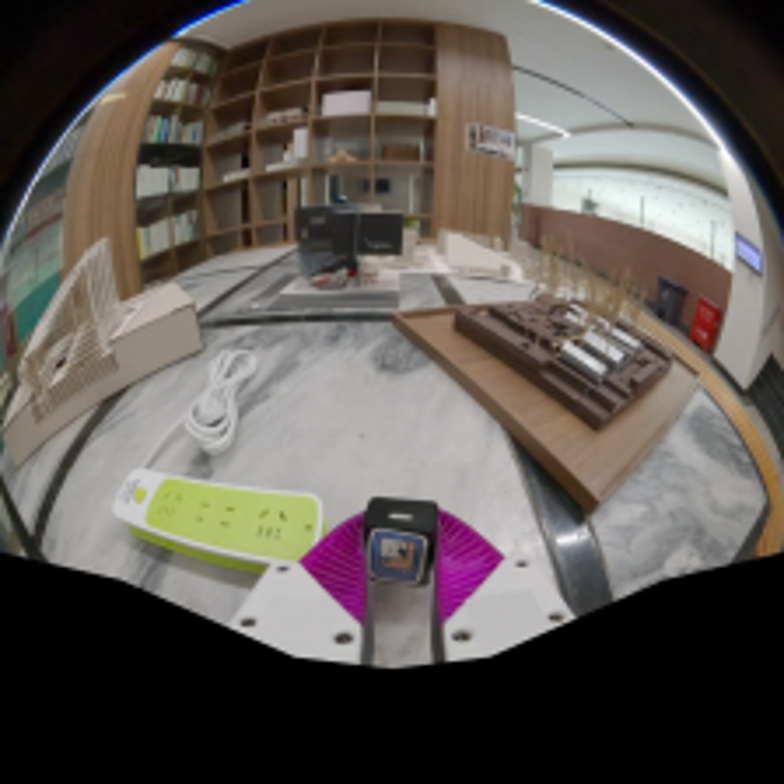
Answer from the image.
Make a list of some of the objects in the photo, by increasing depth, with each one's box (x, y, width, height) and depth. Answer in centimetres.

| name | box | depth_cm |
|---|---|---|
| green and white power strip | [112, 469, 214, 101] | 17.4 |
| wooden tray | [392, 308, 308, 203] | 25.7 |
| brown architectural model | [455, 294, 217, 136] | 34.3 |
| white architectural model | [438, 231, 73, 49] | 100.5 |

